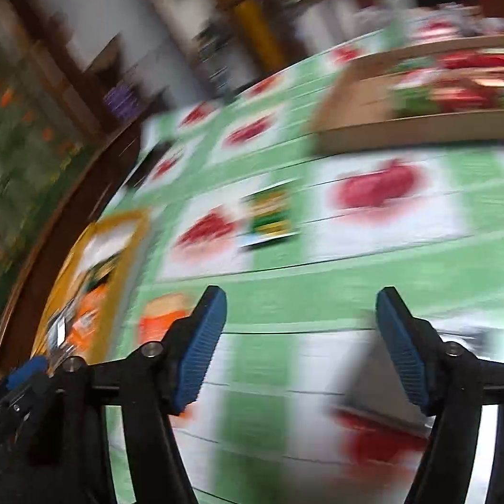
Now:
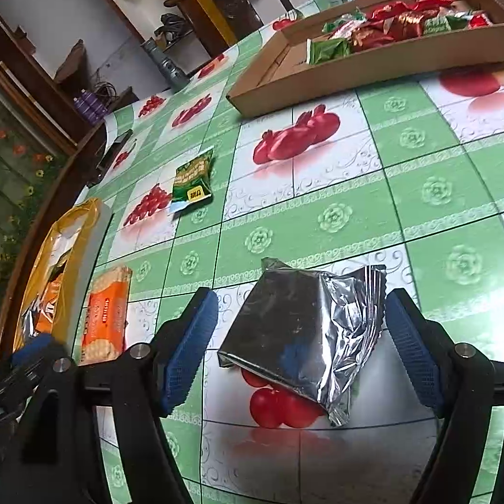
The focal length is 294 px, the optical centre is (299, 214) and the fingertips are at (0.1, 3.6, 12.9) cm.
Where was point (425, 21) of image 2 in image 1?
[503, 88]
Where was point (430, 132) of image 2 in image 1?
out of view
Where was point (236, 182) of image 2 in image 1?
[318, 223]
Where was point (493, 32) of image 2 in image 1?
out of view
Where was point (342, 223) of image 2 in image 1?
[433, 281]
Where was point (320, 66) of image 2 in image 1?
[408, 119]
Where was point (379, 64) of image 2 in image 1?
[463, 126]
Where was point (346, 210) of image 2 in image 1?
[436, 270]
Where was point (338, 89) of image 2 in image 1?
[419, 142]
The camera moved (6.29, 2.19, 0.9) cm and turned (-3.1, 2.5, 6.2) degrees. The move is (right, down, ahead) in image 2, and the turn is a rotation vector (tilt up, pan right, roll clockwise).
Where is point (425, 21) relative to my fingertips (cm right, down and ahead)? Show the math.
Same point in image 1: (503, 88)
Lens distortion: too large to triangulate
Depth by eye: about 20.3 cm
Right of the camera: about 11.3 cm
Down from the camera: about -17.4 cm
From the fingertips = (right, down, depth) - fingertips = (11.3, -17.4, 20.3) - (0.1, 3.6, 12.9) = (11.2, -21.0, 7.4) cm
Between the fingers? no
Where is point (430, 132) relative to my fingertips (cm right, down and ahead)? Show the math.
Same point in image 1: out of view, so can't triangulate
Depth by eye: about 19.3 cm
Right of the camera: about 9.6 cm
Down from the camera: about -6.0 cm
From the fingertips = (right, down, depth) - fingertips = (9.6, -6.0, 19.3) - (0.1, 3.6, 12.9) = (9.5, -9.6, 6.4) cm
Between the fingers? no
